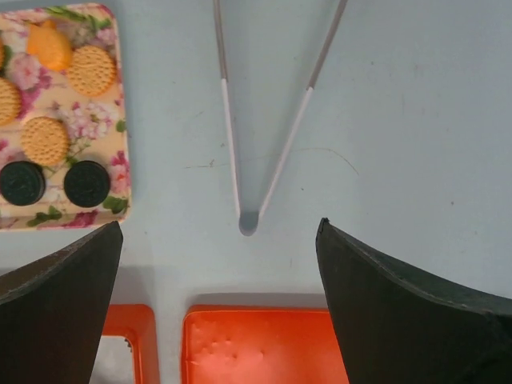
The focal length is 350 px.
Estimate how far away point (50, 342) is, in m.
0.09
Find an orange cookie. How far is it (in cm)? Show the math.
Location: (45, 140)
Opposite edges: (21, 141), (69, 141)
Size in pixels = 69 − 21 = 48 px
Actual size ≈ 4.9 cm
Depth = focal length × actual size / size in pixels = 350 × 4.9 / 48 = 35.7 cm
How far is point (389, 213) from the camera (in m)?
0.33
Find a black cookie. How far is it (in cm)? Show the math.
Location: (87, 179)
Opposite edges: (64, 184), (110, 184)
Size in pixels = 110 − 64 = 46 px
Actual size ≈ 4.6 cm
Depth = focal length × actual size / size in pixels = 350 × 4.6 / 46 = 35.0 cm
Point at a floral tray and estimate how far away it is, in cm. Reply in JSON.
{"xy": [92, 116], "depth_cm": 34.2}
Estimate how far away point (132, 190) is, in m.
0.35
